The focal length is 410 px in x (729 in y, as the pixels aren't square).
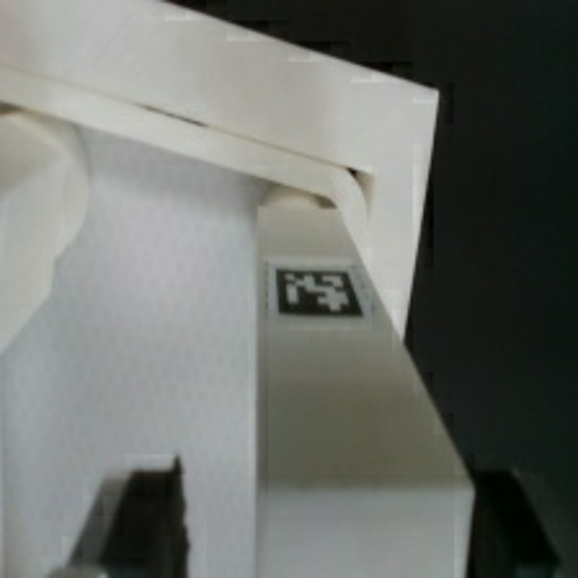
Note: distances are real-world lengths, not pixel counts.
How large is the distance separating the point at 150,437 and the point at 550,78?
205 mm

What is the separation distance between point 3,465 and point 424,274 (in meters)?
0.203

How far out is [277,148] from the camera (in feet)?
0.490

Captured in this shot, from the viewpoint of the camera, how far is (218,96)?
0.143m

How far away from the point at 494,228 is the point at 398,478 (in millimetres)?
160

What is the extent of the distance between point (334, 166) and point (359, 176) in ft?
0.037

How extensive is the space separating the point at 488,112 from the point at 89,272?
7.11 inches

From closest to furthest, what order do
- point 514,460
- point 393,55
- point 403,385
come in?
point 403,385 → point 393,55 → point 514,460

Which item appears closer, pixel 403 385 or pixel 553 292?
pixel 403 385

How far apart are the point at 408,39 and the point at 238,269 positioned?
3.64 inches

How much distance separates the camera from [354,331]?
0.076 m

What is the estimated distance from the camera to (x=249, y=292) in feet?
0.610

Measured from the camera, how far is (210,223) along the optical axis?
179 millimetres

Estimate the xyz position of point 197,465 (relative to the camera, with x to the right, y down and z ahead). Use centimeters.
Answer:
(-4.6, 5.0, 19.8)

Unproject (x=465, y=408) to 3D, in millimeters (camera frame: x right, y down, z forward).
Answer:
(88, 36, 208)

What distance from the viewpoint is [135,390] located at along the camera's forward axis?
0.189m

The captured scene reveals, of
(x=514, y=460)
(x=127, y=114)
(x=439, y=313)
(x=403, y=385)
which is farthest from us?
(x=514, y=460)

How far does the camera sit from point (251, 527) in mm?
206

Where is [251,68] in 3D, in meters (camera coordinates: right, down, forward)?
(-0.015, -0.042, 0.142)

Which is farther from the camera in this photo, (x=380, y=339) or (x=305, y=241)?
(x=305, y=241)

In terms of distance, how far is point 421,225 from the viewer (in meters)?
0.188

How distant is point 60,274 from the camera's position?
177 mm
